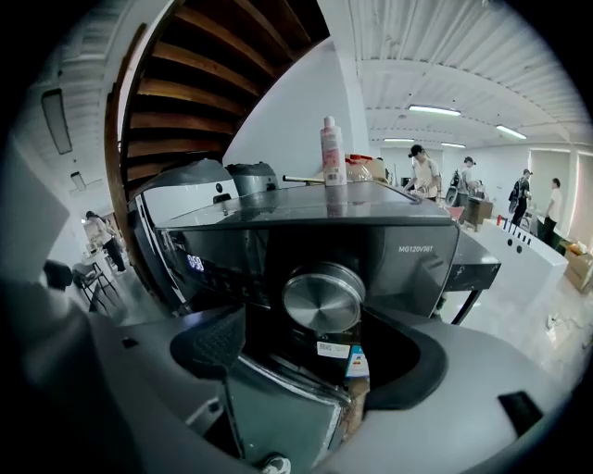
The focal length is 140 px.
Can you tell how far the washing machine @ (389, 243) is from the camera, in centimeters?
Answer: Roughly 8.6 cm from the viewpoint.
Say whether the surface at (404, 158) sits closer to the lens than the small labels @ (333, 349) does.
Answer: no
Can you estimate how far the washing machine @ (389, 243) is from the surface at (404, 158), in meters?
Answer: I get 6.295 m.
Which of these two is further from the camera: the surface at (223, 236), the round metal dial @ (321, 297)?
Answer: The farther one is the surface at (223, 236).
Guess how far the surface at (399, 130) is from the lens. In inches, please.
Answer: 131.7 in or so.
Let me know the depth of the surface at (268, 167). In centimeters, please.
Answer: 126.9 cm from the camera.
